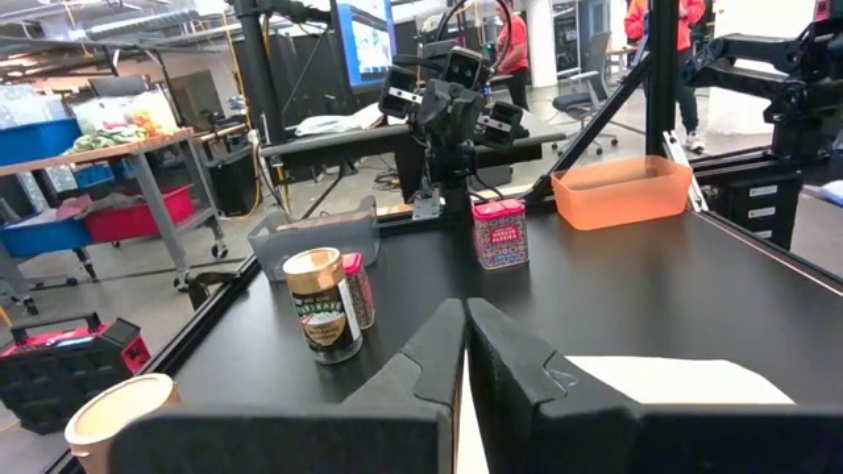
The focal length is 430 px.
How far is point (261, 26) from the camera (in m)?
1.082
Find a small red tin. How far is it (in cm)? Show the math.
Location: (498, 216)
Edges: (498, 201), (503, 267)
Span in pixels = sqrt((503 - 498)**2 + (267 - 201)**2) = 66 px
True span ~ 9.0 cm
Depth = focal length * true span / span in pixels = 430 * 9.0 / 66 = 58.6 cm
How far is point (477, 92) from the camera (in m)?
0.572
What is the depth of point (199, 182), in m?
3.228
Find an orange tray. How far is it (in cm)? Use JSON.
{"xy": [625, 191], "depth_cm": 62.9}
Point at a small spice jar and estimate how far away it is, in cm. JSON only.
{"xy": [314, 271], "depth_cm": 41.4}
